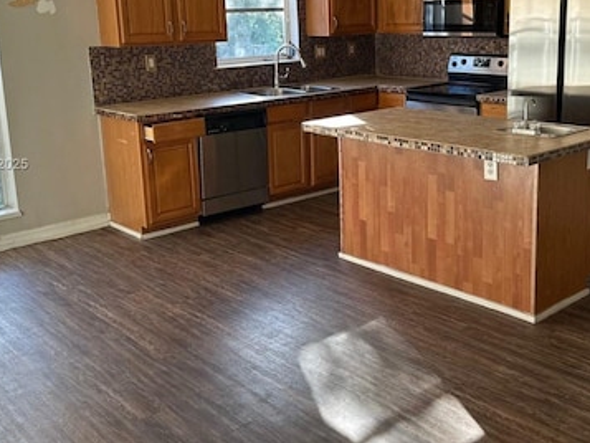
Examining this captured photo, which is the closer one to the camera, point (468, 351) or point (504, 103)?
point (468, 351)

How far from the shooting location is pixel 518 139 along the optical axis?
11.9ft

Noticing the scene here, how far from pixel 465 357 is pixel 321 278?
126 centimetres

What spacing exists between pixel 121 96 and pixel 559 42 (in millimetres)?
3214

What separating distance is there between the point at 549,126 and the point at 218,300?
2.07 meters

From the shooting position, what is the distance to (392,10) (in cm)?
657

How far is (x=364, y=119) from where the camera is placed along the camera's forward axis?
4.40 m

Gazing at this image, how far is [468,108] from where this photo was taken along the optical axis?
560 cm

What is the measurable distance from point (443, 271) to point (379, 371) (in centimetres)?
96

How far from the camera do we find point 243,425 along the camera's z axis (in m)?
2.94

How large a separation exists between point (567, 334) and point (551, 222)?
551 mm

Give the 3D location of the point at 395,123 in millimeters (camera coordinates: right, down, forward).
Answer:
(597, -582, 4237)

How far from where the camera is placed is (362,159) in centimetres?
433

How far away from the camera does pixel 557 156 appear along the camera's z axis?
3.40m

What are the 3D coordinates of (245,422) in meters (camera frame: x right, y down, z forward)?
(-0.19, 0.79, 2.96)

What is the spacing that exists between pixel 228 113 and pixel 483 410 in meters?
3.26

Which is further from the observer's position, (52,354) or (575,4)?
(575,4)

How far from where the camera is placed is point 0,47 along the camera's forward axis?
195 inches

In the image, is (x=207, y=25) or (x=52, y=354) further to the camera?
(x=207, y=25)

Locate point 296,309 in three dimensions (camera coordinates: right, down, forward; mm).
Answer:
(14, 473, 3987)

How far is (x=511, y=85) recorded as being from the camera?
4971 mm

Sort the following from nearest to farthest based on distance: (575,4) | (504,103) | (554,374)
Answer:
(554,374), (575,4), (504,103)

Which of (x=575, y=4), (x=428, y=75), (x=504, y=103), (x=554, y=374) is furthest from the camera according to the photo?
(x=428, y=75)
